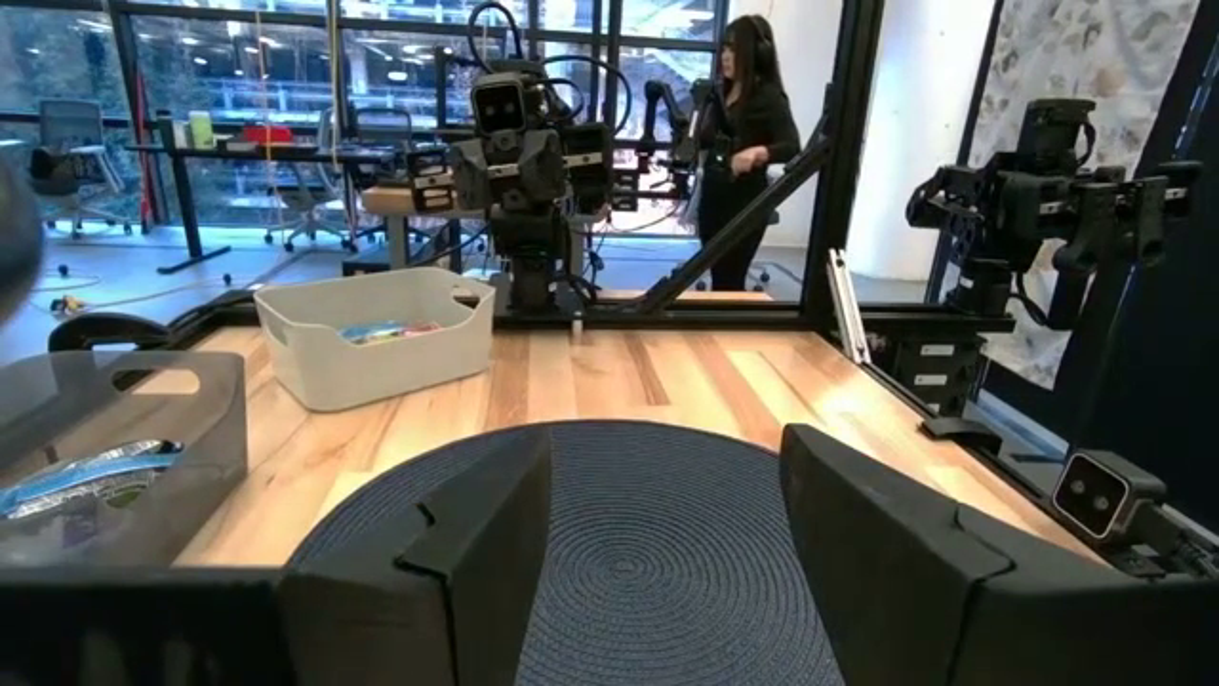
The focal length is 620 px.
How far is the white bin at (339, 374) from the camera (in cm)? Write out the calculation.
True span ≈ 19.4 cm
Edges: (272, 352), (491, 324)
Span in pixels = √((491 - 272)² + (352 - 324)²) = 221 px
Distance = focal length · true span / span in pixels = 620 · 19.4 / 221 = 54.4 cm
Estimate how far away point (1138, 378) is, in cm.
183.4
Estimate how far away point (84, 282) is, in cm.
327.2
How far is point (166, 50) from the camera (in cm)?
370.9
